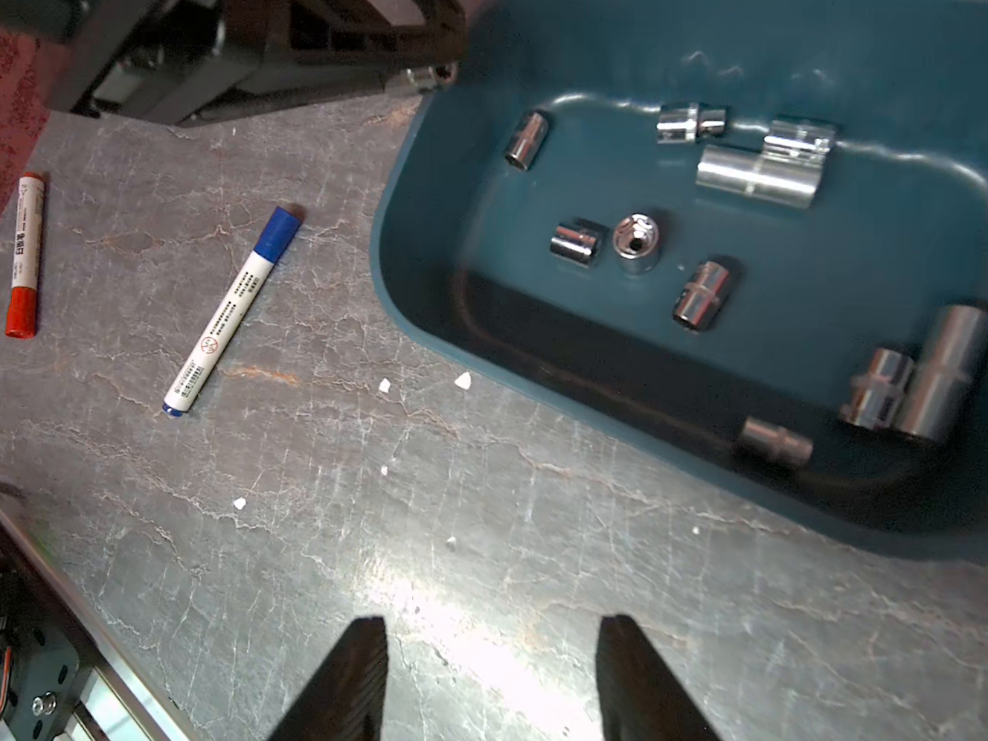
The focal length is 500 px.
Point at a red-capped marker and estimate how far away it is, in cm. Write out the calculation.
Pixel: (33, 187)
Opposite edges: (20, 338), (32, 172)
Apparent size = √((32 - 20)² + (338 - 172)²) = 166 px
Physical size ≈ 14.7 cm
Depth = focal length · physical size / apparent size = 500 · 14.7 / 166 = 44.3 cm
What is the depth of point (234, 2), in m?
0.106
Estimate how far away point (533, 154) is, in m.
0.270
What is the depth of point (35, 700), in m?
0.313
